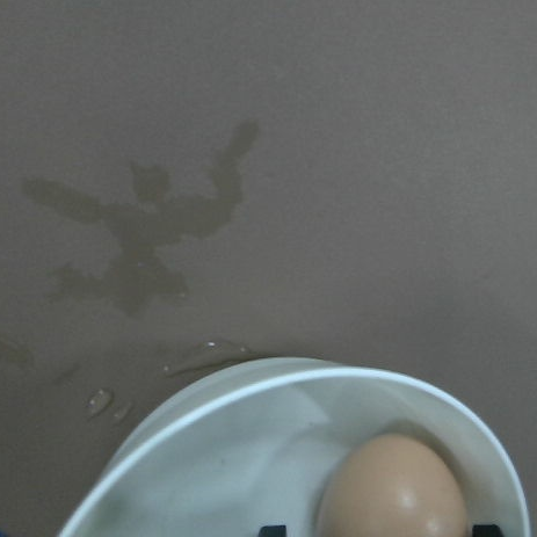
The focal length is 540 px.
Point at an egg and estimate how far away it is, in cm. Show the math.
Pixel: (392, 490)
Opposite edges: (328, 485), (458, 485)
Span in pixels = 458 - 328 = 130 px
Actual span ~ 3.7 cm
Depth = focal length * actual span / span in pixels = 540 * 3.7 / 130 = 15.4 cm
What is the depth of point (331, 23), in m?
0.154
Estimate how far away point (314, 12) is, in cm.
15.2
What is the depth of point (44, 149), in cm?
13.2
